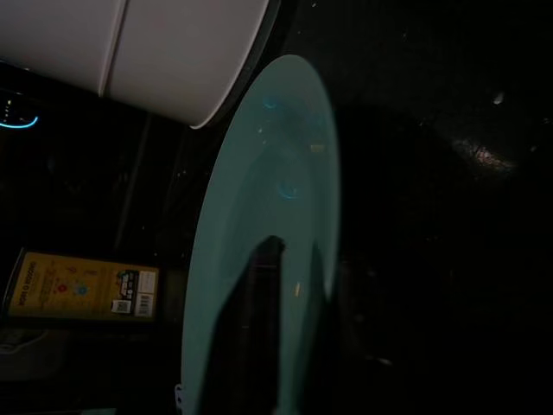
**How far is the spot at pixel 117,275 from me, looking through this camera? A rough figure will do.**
I'd say 41 centimetres.

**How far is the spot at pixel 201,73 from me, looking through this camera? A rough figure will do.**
I'd say 31 centimetres.

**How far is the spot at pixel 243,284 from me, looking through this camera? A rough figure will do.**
I'd say 8 centimetres.

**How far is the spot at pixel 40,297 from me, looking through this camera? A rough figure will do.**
I'd say 36 centimetres.

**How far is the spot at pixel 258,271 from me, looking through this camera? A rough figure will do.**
I'd say 8 centimetres.

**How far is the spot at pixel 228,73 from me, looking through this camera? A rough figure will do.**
I'd say 31 centimetres.

